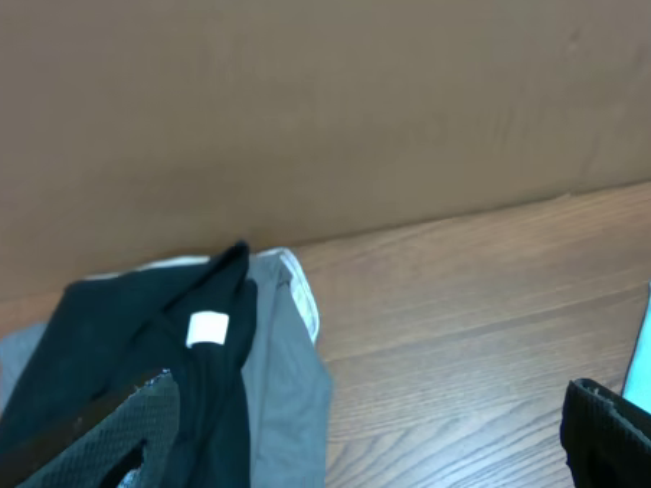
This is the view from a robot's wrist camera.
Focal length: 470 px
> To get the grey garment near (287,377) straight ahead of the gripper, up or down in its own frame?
Down
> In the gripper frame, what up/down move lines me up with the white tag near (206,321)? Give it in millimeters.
Down by 163mm
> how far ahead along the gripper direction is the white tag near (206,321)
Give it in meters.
0.238m
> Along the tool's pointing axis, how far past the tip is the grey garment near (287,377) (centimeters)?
25.7cm
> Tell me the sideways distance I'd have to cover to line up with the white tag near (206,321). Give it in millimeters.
Left by 136mm
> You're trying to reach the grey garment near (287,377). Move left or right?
Left
